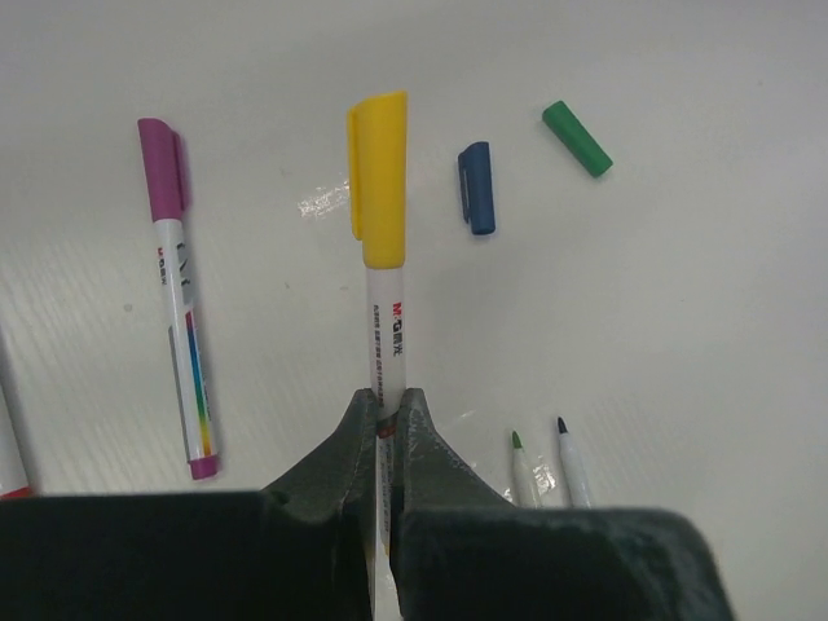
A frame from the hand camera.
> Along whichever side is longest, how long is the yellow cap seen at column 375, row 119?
I make the yellow cap seen at column 375, row 119 about 4.0 cm.
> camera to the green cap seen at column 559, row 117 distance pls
It's roughly 24.2 cm from the lens.
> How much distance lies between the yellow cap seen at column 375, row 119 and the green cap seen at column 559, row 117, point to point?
Close to 15.8 cm.
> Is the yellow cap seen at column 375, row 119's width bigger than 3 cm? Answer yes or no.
no
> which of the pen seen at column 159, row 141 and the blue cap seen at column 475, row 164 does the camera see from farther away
The blue cap is deeper.
